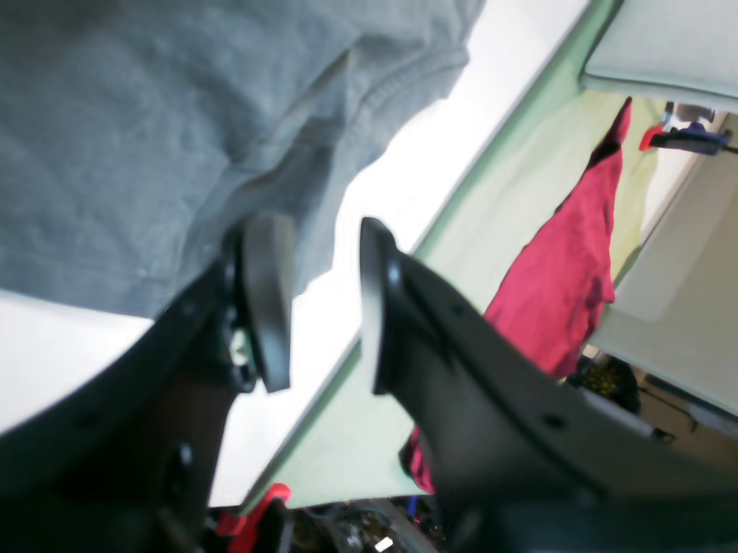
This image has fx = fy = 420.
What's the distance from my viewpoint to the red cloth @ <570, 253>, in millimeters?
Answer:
607 mm.
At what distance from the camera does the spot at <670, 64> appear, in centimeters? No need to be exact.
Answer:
36 cm.
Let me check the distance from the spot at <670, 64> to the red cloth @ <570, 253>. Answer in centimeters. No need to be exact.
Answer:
28 cm.
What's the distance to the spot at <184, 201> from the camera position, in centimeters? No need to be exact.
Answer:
16 cm.
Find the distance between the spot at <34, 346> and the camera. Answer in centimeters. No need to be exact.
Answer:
15 cm.
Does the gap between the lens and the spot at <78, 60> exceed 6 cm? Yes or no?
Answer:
Yes.
